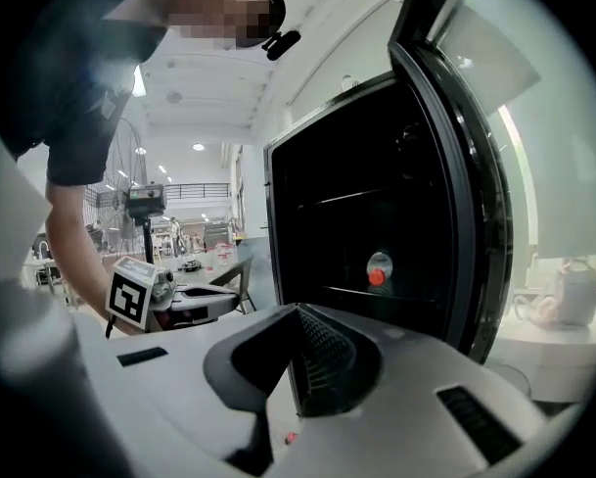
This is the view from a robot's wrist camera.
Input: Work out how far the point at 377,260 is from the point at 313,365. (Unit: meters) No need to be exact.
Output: Looks like 0.35 m.
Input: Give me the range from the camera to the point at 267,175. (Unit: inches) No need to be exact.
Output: About 14 in from the camera.
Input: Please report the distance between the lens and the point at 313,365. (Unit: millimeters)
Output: 82 mm from the camera.
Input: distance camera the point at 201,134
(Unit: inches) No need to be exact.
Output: Close to 80 in.
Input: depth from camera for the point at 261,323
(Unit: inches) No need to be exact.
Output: I'd say 3 in.
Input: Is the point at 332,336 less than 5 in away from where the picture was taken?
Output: yes
